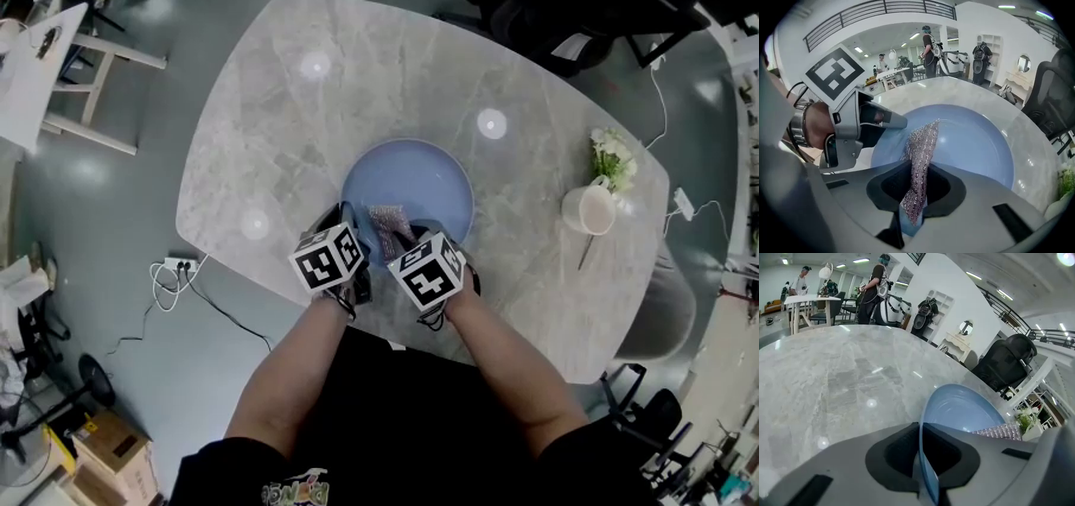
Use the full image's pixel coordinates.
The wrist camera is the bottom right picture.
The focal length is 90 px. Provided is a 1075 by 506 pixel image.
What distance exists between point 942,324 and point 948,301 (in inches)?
34.71

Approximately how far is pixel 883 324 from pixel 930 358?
5.960 feet

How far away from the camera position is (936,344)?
130.93 inches

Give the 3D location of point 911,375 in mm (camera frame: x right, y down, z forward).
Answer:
(-11, -10, 210)

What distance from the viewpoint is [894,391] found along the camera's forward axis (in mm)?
155

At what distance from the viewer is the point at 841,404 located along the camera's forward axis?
0.320 feet

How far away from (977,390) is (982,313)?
368.5cm

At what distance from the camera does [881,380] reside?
15.9cm

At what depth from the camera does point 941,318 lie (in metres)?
2.863

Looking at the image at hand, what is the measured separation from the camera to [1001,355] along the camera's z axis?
50.4 centimetres

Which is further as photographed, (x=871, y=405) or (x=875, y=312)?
(x=875, y=312)

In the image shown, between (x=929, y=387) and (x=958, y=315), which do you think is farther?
(x=958, y=315)

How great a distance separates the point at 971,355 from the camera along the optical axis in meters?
1.298

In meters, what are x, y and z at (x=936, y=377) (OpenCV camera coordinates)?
(0.054, -0.005, 0.251)

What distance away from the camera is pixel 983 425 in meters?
0.160

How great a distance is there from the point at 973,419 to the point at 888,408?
16.7cm

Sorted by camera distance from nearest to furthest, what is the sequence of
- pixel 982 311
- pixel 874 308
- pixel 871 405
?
pixel 871 405 → pixel 874 308 → pixel 982 311
